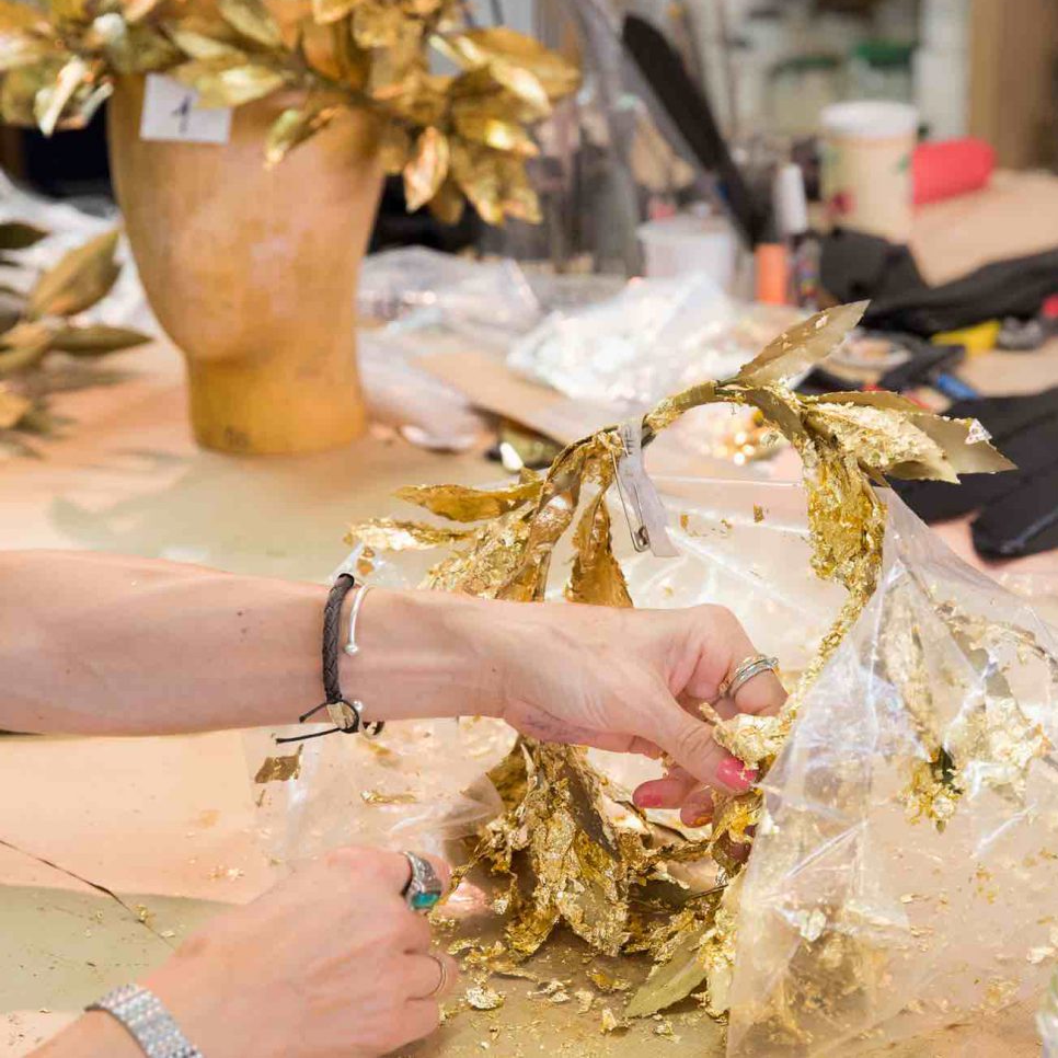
I'm curious how long the glue bottle at pixel (796,234) is. Give it in meters. Digits only. -> 0.09
From where this photo was taken, how far away is the clear plastic wrap at pixel (647,342)? Give it in meters. Digits only. -> 1.47
Seen from the camera, which is farther off, the white container at pixel (945,9) or the glue bottle at pixel (796,234)? -> white container
